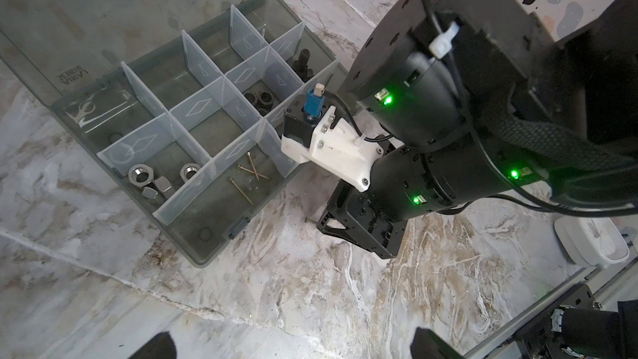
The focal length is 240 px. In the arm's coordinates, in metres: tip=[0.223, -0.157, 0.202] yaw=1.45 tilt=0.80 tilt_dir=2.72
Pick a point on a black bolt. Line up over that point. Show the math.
Black bolt: at (303, 63)
Spot straight below the gripper: (242, 308)
Gap right in the image ~ 0.067 m
Gap up in the image ~ 0.305 m
Image right, in the arm's axes = (cos(yaw), sin(yaw)) = (cos(1.45), sin(1.45)) = (0.121, 0.993)
Image up, in the arm's axes = (-sin(yaw), cos(yaw)) = (-0.993, 0.121)
Move = gap right * image right + gap up * image up = 0.067 * (0.121, 0.993) + 0.305 * (-0.993, 0.121) = (-0.295, 0.103) m
Target = tip + move = (0.223, -0.157) + (-0.295, 0.103) = (-0.072, -0.054) m
Length of the move = sqrt((-0.295)**2 + 0.103**2) = 0.312 m
Lined up already (within 0.02 m)? 0.312 >= 0.02, so no
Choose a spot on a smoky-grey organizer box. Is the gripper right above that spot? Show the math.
Smoky-grey organizer box: at (162, 87)
Spot straight below the gripper: (242, 308)
Gap right in the image ~ -0.112 m
Gap up in the image ~ 0.244 m
Image right, in the arm's axes = (cos(yaw), sin(yaw)) = (cos(1.45), sin(1.45)) = (0.121, 0.993)
Image up, in the arm's axes = (-sin(yaw), cos(yaw)) = (-0.993, 0.121)
Move = gap right * image right + gap up * image up = -0.112 * (0.121, 0.993) + 0.244 * (-0.993, 0.121) = (-0.256, -0.082) m
Target = tip + move = (0.223, -0.157) + (-0.256, -0.082) = (-0.033, -0.239) m
Length of the move = sqrt((-0.256)**2 + (-0.082)**2) = 0.269 m
Lined up (within 0.02 m)? 0.269 >= 0.02, so no
